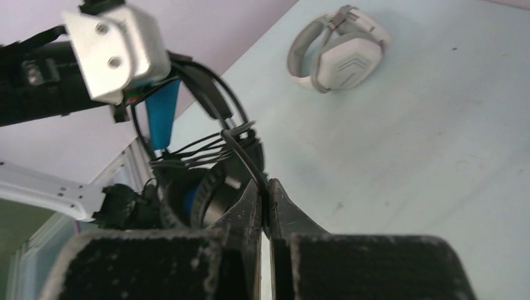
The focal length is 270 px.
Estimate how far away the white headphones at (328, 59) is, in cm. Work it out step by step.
Actual span ≈ 16.1 cm
Opposite edges: (306, 87), (366, 15)
Apparent span = √((366 - 306)² + (87 - 15)²) = 94 px
Distance from the camera = focal length × actual span / apparent span = 270 × 16.1 / 94 = 46.2 cm
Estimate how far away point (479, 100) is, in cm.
40.2
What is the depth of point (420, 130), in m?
0.424
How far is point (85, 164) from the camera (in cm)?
79.3
